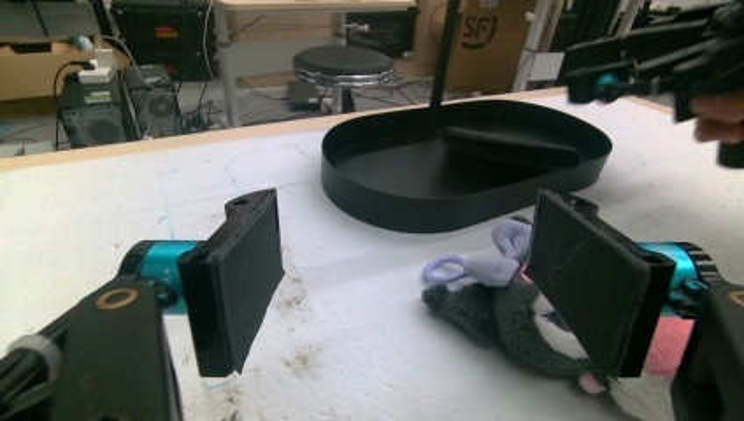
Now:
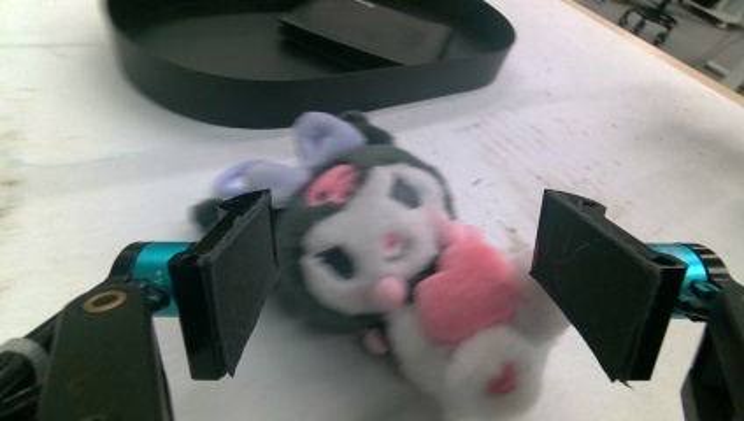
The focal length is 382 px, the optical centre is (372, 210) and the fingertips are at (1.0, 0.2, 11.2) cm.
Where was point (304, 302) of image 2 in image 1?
[539, 351]
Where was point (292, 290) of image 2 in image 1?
[529, 341]
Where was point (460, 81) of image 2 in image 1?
[575, 183]
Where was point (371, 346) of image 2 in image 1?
[586, 386]
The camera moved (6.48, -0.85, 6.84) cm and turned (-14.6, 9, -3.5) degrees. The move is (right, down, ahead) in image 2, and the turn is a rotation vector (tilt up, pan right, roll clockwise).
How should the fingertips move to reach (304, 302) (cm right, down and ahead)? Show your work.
Same point in image 1: (539, 351)
Lens distortion: small
Corrected for the turn = (539, 351) rotated by (14.6, -9, 3.5) degrees = (459, 251)
Shift in x = 459 - 304 = 155 px
Pixels from centre = 459 - 372 = 87 px
Depth = (focal length * move right - pixels from centre * move ahead) / shift = (382 * 6.48 - 87 * 6.84) / 155 = (2475.36 - 595.08) / 155 = 1880.28 / 155 = 12.1 cm
Right of the camera = (x - centre x) * depth / focal length = (304 - 372) * 12.1 / 382 = -2.2 cm
Down from the camera = (y - centre y) * depth / focal length = (302 - 210) * 12.1 / 382 = 2.9 cm
Offset = (right, down, depth) - fingertips = (-2.2, 2.9, 12.1) - (1.0, 0.2, 11.2) = (-3.2, 2.7, 0.9) cm
Would the fingertips close on that exact spot? no
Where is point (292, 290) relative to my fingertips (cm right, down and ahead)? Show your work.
Same point in image 1: (529, 341)
Lens distortion: small
Corrected for the turn = (529, 341) rotated by (14.6, -9, 3.5) degrees = (452, 242)
Shift in x = 452 - 292 = 160 px
Pixels from centre = 452 - 372 = 80 px
Depth = (focal length * move right - pixels from centre * move ahead) / shift = (382 * 6.48 - 80 * 6.84) / 160 = (2475.36 - 547.2) / 160 = 1928.16 / 160 = 12.1 cm
Right of the camera = (x - centre x) * depth / focal length = (292 - 372) * 12.1 / 382 = -2.5 cm
Down from the camera = (y - centre y) * depth / focal length = (290 - 210) * 12.1 / 382 = 2.5 cm
Offset = (right, down, depth) - fingertips = (-2.5, 2.5, 12.1) - (1.0, 0.2, 11.2) = (-3.5, 2.3, 0.9) cm
Would the fingertips close on that exact spot? no
